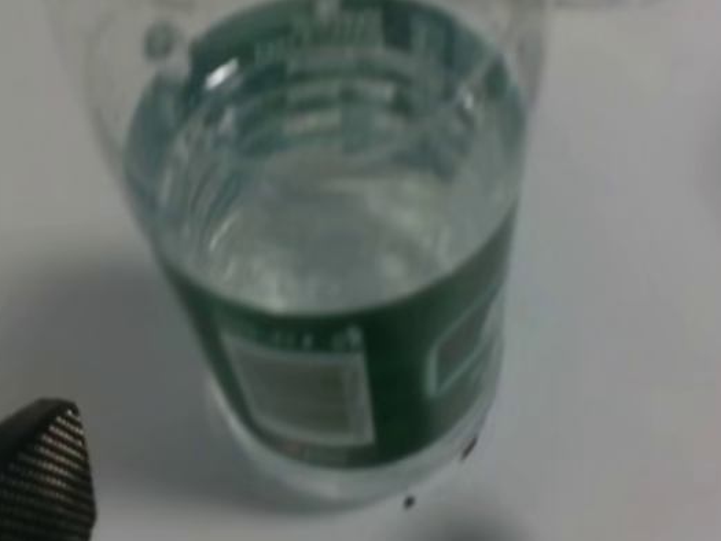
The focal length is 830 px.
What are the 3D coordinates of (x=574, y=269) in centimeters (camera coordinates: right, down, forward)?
(5.0, 0.0, 19.5)

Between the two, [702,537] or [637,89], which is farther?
[637,89]

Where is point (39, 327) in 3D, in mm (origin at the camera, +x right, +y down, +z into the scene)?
(-70, 12, 184)

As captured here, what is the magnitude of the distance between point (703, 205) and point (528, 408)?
0.078 metres

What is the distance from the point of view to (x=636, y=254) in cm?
19.8

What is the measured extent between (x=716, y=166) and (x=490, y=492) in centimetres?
11.2

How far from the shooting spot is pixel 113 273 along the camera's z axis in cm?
19.3

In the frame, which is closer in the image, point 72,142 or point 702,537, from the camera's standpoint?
point 702,537

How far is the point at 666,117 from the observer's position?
22.8 centimetres

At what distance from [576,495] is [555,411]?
0.060 ft

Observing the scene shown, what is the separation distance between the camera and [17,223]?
0.666 ft

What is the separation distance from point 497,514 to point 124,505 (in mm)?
69

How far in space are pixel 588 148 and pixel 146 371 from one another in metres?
0.126

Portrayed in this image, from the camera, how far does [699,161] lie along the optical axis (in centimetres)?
21.7

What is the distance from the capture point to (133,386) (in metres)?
0.174

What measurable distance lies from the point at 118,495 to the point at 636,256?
4.94 inches

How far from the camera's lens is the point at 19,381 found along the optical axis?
0.578 feet

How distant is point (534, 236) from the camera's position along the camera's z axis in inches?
7.90

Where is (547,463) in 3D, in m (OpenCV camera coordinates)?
(0.035, 0.037, 0.160)

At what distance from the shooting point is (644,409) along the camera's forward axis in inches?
6.73
